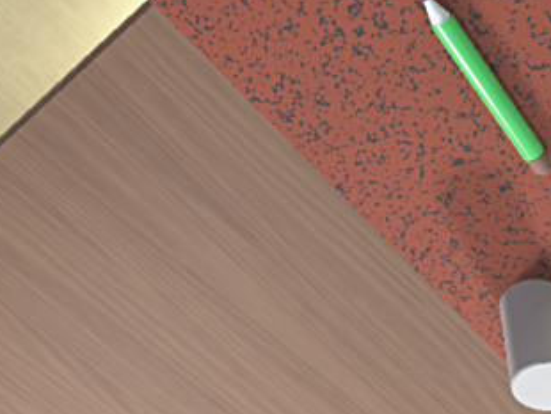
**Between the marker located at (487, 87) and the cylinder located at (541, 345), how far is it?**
14.5 centimeters

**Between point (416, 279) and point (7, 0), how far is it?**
95.2 centimeters

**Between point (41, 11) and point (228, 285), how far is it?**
85.0 centimeters

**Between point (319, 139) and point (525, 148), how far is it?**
10.9 centimeters

